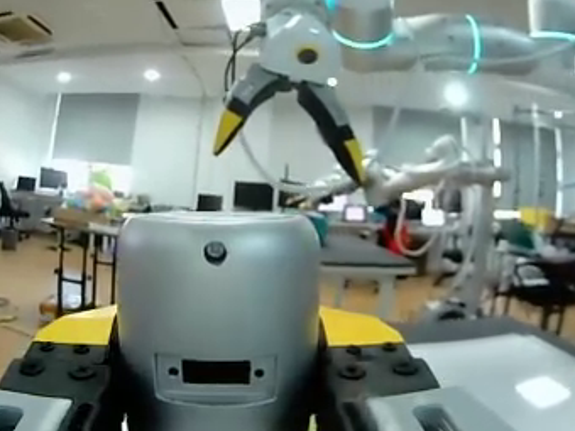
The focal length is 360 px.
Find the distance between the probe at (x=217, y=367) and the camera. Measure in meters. 0.076 meters
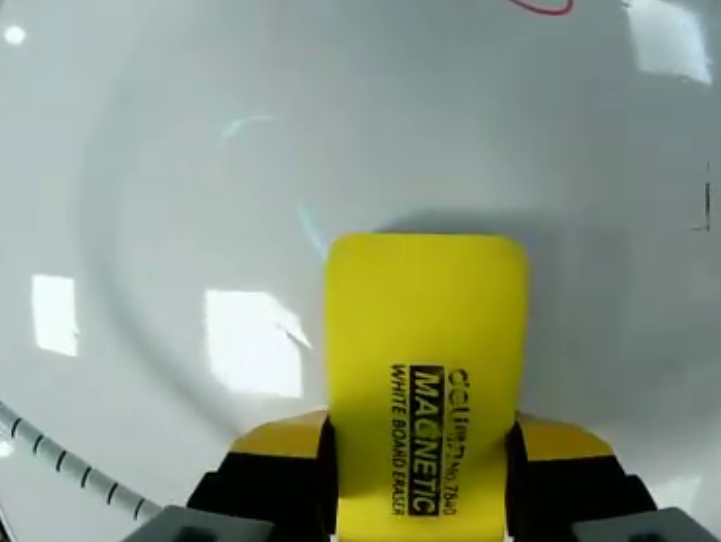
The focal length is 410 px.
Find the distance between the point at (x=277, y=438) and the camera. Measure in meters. 0.088 meters
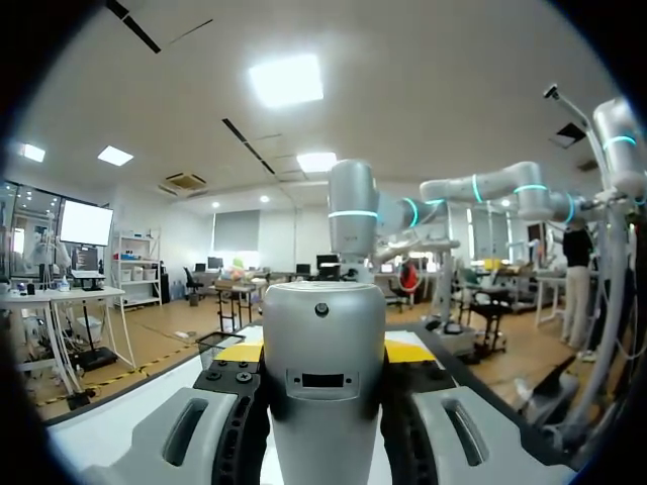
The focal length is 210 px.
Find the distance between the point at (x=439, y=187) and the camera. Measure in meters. 0.681 meters
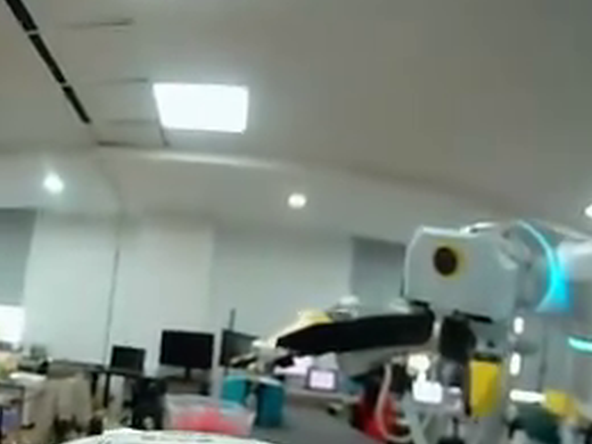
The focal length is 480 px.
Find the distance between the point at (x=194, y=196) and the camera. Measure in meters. 4.700 meters
